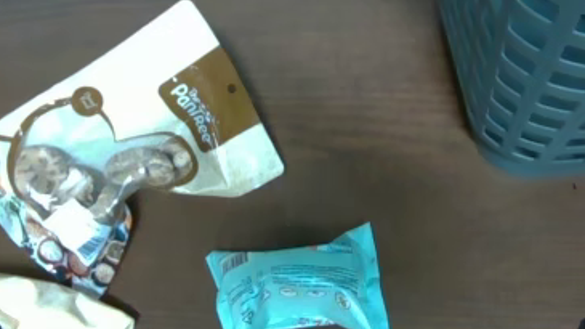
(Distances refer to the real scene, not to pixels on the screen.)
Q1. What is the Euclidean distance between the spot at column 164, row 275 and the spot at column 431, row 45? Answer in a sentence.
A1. They're about 312 mm apart.

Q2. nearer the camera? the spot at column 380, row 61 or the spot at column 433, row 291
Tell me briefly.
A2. Looks like the spot at column 433, row 291.

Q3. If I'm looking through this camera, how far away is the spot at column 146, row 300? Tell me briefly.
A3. Roughly 392 mm.

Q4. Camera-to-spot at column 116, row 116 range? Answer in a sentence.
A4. I'd estimate 403 mm.

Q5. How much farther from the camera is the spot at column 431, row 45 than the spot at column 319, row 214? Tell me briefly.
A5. Just about 73 mm.

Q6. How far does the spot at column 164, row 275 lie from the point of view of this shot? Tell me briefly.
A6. Close to 401 mm.

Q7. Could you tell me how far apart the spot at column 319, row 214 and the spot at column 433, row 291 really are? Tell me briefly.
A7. About 101 mm apart.

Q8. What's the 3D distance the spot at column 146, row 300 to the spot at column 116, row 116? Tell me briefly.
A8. ~146 mm

